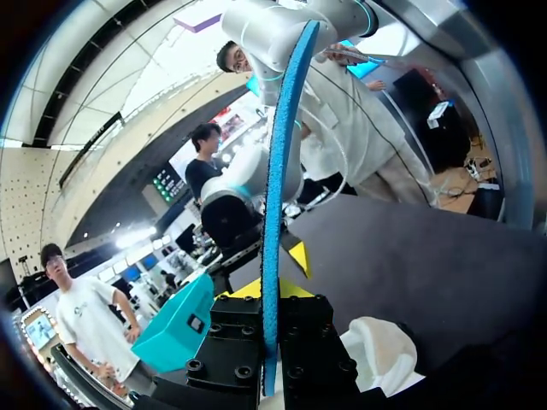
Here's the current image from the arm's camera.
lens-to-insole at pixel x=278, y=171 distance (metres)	0.07
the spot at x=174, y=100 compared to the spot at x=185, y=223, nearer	spot at x=174, y=100
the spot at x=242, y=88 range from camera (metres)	5.43
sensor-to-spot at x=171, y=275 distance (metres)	4.54
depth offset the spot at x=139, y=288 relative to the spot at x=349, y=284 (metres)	3.82
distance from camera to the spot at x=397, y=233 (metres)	0.30
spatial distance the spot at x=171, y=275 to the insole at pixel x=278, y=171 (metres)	5.75
